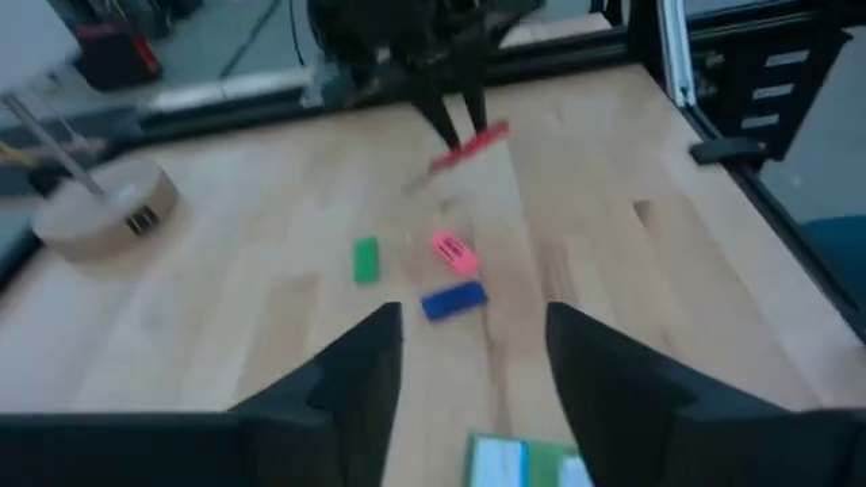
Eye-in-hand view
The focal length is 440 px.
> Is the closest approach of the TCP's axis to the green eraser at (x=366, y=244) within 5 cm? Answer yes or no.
no
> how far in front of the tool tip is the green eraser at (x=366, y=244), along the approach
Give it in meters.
Roughly 0.281 m ahead of the tips.
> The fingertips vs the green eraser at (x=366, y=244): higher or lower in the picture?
The fingertips are lower in the picture.
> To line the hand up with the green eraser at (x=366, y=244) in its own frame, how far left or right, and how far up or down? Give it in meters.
Move the gripper 0.076 m to the left and 0.078 m down.
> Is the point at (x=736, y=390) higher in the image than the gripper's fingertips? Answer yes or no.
No.
